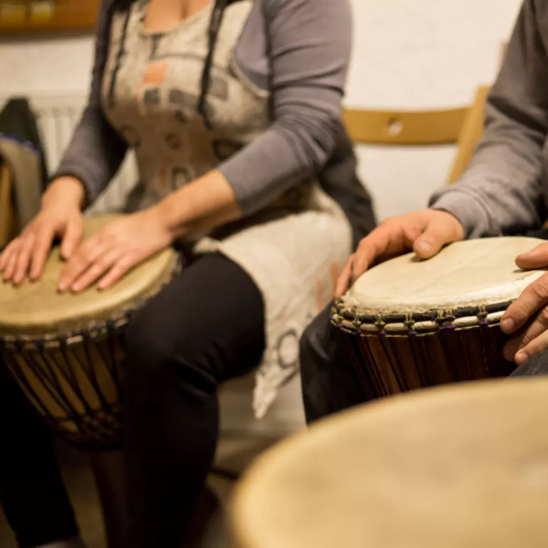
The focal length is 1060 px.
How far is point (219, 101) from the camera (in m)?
1.850
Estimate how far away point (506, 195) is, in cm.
167.7
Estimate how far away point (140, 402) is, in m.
1.641
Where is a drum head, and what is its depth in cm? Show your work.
Location: (445, 279)
Edges: (343, 299), (542, 241)
Size in the image = √((542 − 343)² + (299 − 241)²) = 207 px
Actual size ≈ 27.9 cm
Distance = focal length × actual size ÷ size in the image = 1060 × 27.9 ÷ 207 = 142.9 cm
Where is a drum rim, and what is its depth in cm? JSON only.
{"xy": [66, 328], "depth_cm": 161.9}
